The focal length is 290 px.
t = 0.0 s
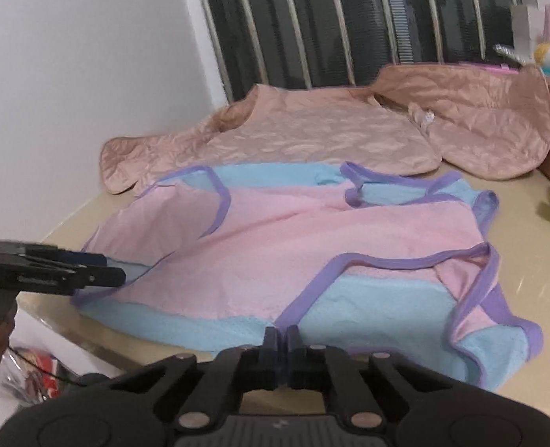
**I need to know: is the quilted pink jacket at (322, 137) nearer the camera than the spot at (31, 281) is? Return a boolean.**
false

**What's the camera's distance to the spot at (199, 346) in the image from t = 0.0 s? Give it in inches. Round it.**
Approximately 7 inches.

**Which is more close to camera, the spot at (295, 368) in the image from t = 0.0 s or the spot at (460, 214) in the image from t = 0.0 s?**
The spot at (295, 368) in the image from t = 0.0 s, I think.

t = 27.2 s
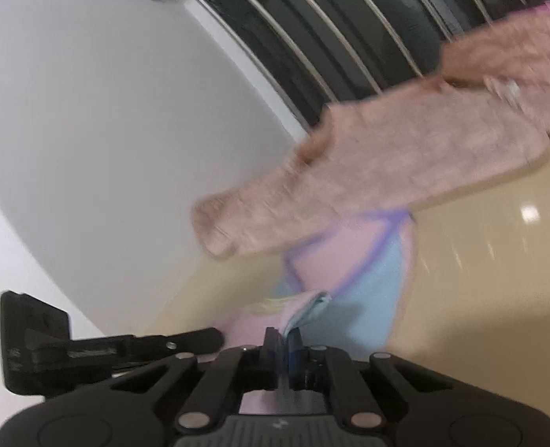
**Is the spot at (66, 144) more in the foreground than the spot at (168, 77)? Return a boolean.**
true

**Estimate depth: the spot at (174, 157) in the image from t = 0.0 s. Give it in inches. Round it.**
About 22 inches.

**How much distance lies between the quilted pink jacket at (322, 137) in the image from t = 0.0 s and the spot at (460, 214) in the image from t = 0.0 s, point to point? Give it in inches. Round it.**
Straight line: 13 inches.

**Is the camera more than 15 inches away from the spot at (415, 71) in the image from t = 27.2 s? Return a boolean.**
true

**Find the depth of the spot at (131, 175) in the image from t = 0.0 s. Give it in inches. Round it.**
Maybe 25 inches.

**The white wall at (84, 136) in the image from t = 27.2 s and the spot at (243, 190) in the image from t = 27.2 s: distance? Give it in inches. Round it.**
approx 18 inches

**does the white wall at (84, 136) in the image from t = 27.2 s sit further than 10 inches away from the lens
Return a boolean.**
true

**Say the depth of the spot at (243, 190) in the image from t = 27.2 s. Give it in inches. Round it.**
Around 32 inches.

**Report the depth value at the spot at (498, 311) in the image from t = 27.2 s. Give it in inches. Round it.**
It's roughly 5 inches from the lens.

